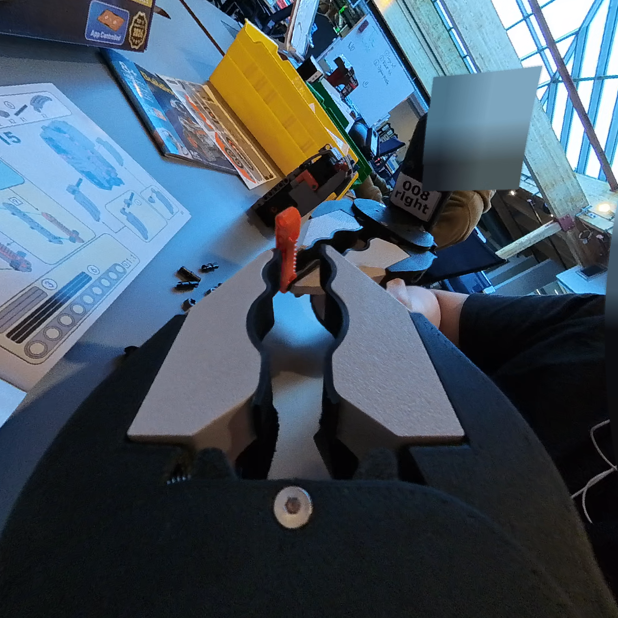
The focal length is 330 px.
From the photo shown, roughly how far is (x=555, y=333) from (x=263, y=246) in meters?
0.350

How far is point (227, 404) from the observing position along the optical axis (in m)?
0.072

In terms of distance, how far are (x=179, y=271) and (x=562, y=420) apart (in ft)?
1.191

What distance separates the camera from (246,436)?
0.075 metres

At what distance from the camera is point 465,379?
0.255 ft

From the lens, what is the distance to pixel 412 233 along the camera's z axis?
0.253 meters

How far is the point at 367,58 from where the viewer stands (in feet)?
10.406

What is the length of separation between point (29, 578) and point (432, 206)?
11.04 inches

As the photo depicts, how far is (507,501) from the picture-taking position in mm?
58

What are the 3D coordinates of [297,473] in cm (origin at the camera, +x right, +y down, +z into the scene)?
(-0.8, 10.7, 22.8)

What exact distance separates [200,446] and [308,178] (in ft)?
1.078

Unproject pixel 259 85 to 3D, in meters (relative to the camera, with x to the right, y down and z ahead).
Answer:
(-0.078, -0.353, 0.478)

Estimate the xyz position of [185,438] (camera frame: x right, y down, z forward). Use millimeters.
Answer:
(-24, 25, 66)

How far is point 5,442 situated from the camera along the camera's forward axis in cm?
11.7

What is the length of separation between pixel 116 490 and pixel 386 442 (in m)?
0.049

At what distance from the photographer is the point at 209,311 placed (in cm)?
9.6

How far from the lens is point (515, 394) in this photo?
365 mm

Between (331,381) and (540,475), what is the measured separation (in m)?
0.041
